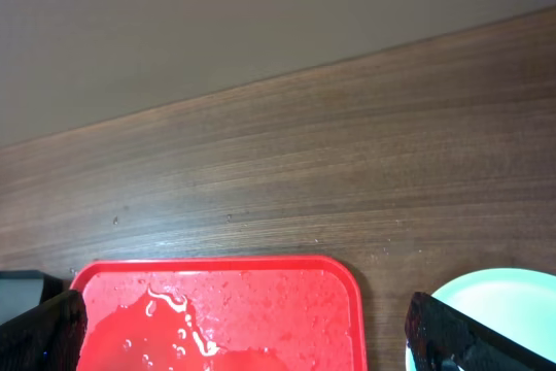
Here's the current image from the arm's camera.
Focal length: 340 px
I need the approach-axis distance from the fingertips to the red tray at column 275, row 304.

22.8 centimeters

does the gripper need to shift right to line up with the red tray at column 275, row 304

yes

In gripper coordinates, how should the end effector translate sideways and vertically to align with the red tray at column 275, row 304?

right by 3.3 centimeters, then down by 22.2 centimeters

